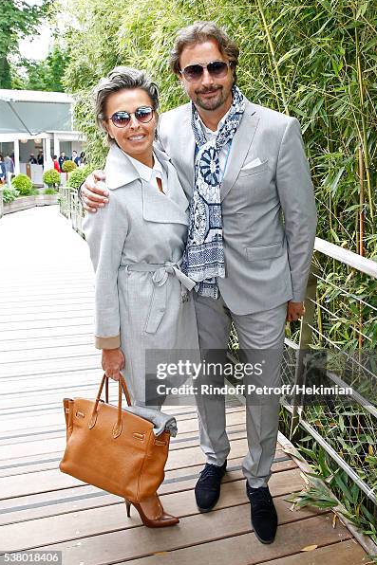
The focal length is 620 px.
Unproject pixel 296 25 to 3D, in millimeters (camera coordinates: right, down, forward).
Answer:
(397, -945, 2266)

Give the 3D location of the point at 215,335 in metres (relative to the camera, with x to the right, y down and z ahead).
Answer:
(0.09, 0.18, 2.07)

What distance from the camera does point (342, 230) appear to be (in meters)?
2.34

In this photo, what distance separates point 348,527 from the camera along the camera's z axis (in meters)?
2.01

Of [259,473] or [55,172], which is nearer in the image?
[259,473]

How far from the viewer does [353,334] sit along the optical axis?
7.16ft

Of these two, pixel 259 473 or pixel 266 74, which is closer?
pixel 259 473

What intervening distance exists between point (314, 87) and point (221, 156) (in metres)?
0.54

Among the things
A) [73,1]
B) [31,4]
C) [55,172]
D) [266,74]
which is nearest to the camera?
[266,74]

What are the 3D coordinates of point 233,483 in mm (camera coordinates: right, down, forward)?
(162, 730, 2244)

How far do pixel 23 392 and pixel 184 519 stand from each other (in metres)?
1.45

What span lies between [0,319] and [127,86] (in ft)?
10.8

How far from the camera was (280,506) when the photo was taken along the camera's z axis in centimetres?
213

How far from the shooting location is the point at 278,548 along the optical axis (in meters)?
1.92

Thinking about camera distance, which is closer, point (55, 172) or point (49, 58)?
point (55, 172)

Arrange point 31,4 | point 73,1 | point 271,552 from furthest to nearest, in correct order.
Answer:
1. point 31,4
2. point 73,1
3. point 271,552

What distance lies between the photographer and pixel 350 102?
200 cm

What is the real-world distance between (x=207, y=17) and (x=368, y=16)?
3.07ft

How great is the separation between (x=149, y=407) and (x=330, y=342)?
730 millimetres

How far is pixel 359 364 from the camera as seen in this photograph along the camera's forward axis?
6.79ft

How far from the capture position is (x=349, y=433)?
7.37 ft

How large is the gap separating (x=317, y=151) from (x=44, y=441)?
5.45 feet

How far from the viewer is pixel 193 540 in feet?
6.42
